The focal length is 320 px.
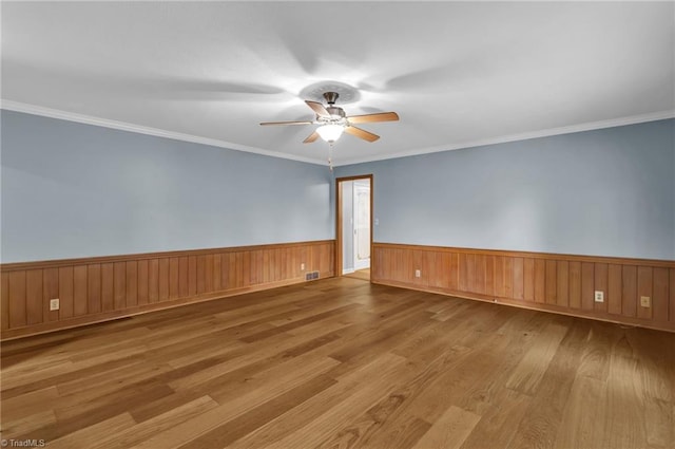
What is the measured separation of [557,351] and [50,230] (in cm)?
527

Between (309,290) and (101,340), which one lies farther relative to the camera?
(309,290)

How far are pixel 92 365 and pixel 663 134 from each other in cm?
605

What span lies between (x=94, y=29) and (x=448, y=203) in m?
4.59

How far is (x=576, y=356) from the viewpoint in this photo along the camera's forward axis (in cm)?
282

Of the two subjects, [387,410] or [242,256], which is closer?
[387,410]

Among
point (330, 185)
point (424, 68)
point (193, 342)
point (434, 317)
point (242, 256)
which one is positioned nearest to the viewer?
point (424, 68)

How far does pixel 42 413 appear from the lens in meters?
1.99

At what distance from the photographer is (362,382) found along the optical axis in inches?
92.9

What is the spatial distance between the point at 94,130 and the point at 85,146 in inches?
8.4

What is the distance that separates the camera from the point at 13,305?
10.6 ft

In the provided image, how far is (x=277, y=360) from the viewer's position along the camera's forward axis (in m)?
2.71

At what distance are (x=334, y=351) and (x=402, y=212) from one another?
325 cm

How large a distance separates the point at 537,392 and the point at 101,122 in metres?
4.99

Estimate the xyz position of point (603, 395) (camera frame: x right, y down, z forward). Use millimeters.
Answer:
(1839, 1180, 2189)

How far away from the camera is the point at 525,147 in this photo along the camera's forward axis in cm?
432

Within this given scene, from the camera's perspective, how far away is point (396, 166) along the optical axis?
5.65 m

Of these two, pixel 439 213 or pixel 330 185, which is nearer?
pixel 439 213

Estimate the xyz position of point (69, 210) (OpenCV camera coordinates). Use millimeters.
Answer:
(-2984, -152, 3525)

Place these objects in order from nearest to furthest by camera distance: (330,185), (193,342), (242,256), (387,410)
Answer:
(387,410) < (193,342) < (242,256) < (330,185)

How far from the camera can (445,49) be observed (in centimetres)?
214

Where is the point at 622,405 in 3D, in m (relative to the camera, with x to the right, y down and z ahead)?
(1.87, 1.18, 2.08)

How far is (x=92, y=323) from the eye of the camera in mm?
3682
